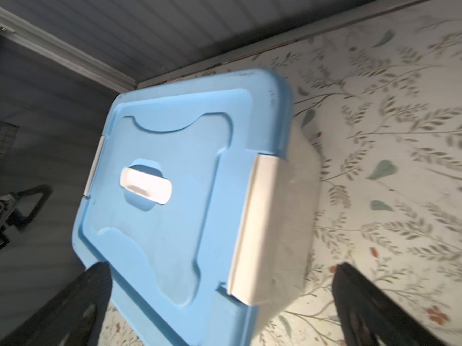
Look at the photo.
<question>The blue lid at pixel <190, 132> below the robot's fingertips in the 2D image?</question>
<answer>No</answer>
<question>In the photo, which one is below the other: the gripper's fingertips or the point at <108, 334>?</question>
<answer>The point at <108, 334></answer>
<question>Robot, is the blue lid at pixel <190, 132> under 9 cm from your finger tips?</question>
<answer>No</answer>
